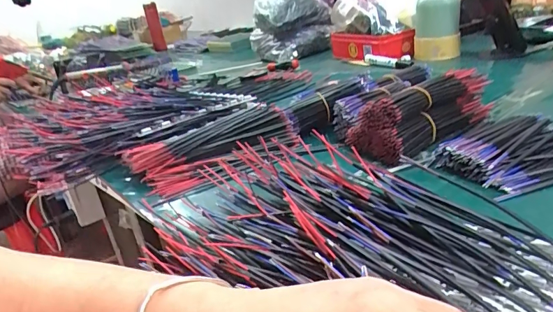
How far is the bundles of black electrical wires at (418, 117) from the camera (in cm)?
53.6
